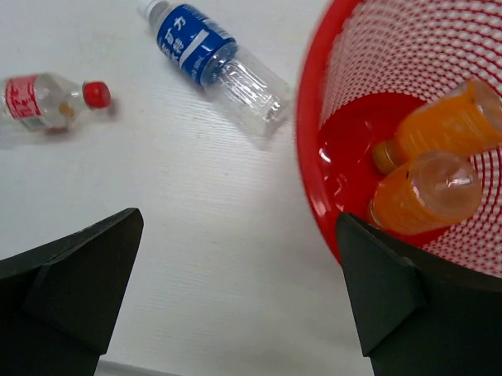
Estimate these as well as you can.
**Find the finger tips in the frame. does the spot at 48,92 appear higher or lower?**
Higher.

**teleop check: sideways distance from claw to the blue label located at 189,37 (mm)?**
Left: 59mm.

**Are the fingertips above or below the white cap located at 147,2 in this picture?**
Below.

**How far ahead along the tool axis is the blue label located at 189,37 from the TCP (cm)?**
About 24.3cm.

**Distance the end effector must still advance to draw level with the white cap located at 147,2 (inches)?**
About 11.9in.

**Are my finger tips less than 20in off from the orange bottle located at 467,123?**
Yes.

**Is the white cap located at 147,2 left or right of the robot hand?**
Left.

